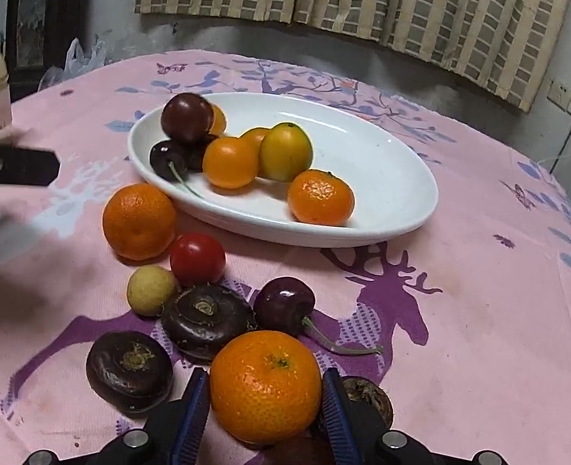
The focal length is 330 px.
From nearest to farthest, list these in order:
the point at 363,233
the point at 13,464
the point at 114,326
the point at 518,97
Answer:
the point at 13,464, the point at 114,326, the point at 363,233, the point at 518,97

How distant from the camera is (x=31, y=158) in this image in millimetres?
116

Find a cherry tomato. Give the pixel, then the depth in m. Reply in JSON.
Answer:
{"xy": [197, 258], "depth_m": 0.160}

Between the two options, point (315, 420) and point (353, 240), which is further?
point (353, 240)

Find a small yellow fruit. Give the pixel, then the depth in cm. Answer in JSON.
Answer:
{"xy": [151, 290], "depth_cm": 14.5}

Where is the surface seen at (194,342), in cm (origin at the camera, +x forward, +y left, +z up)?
(12.8, 3.8, -4.5)

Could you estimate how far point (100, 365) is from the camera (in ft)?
0.340

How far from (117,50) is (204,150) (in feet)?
3.795

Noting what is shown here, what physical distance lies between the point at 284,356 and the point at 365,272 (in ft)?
0.361

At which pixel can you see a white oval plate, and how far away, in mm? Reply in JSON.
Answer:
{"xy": [393, 179], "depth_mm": 293}

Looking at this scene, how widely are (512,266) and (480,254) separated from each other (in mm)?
38

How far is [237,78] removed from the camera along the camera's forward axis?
485 mm

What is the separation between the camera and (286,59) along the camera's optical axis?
3.512 feet

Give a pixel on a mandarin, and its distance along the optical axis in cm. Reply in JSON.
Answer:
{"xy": [264, 386], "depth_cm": 10.2}

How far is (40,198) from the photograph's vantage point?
212mm

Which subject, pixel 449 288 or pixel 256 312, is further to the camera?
pixel 449 288

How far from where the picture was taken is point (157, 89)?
42.8 cm

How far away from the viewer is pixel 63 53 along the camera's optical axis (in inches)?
43.23

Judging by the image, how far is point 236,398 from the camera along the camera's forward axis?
10.2 centimetres

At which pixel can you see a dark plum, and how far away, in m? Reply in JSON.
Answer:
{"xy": [187, 116], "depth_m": 0.210}

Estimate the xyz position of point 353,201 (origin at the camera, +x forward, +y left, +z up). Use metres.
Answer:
(0.209, -0.043, 0.020)

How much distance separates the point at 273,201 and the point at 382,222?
81 millimetres
